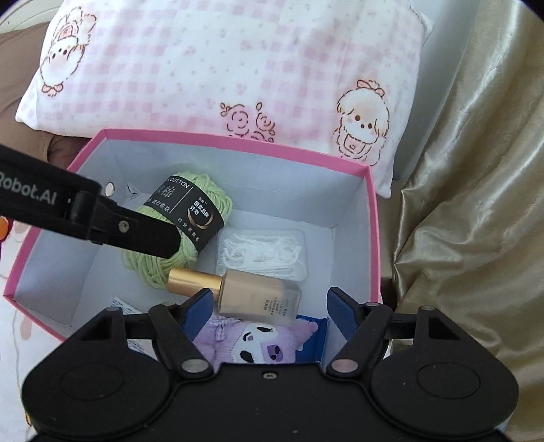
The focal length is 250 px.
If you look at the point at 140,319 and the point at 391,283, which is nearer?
the point at 140,319

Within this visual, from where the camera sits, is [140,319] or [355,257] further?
[355,257]

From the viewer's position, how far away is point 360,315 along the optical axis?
0.10 metres

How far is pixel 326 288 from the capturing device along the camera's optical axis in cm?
25.9

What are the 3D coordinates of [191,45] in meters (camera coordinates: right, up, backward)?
(-0.103, 0.256, -0.257)

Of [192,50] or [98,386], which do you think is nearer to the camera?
[98,386]

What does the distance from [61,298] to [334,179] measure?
0.31m

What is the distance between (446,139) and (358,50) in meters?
0.25

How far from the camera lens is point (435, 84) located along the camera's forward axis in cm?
34.5

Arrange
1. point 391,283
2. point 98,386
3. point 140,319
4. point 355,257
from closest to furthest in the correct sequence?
1. point 98,386
2. point 140,319
3. point 355,257
4. point 391,283

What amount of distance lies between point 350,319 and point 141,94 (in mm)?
355

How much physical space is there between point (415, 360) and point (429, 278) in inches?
21.45

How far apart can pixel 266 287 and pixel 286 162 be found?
4.47 inches

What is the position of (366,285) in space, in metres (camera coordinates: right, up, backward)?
(0.069, -0.035, -0.167)

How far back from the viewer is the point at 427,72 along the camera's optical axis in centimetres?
33.5

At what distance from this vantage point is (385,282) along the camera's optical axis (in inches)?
20.83

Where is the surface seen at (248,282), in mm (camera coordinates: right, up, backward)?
(-18, -40, -217)

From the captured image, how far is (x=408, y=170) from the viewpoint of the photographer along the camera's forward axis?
50.6 cm

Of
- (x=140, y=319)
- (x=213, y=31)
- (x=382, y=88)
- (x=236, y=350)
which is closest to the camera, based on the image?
(x=140, y=319)

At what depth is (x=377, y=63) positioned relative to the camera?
280 millimetres

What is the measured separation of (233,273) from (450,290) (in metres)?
0.48

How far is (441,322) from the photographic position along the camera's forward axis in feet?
0.23

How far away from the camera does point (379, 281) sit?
15.3 cm
